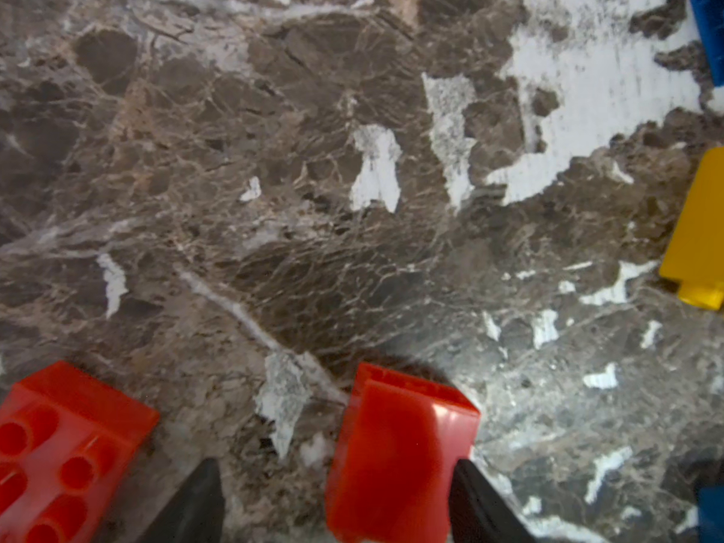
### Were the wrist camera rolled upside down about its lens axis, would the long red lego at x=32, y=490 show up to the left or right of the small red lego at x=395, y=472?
right

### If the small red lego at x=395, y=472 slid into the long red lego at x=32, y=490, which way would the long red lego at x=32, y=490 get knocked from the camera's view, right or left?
left

